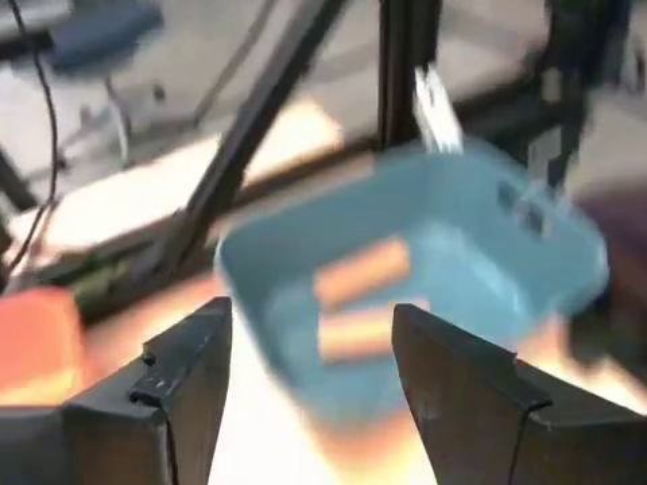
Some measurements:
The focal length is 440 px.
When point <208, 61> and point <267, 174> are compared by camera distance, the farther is point <208, 61>.
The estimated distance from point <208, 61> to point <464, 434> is 2.776 metres.
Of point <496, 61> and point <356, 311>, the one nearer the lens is point <356, 311>.
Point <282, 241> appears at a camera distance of 0.309 metres.
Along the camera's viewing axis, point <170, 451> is 0.059 metres out.
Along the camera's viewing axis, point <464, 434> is 0.077 metres out.
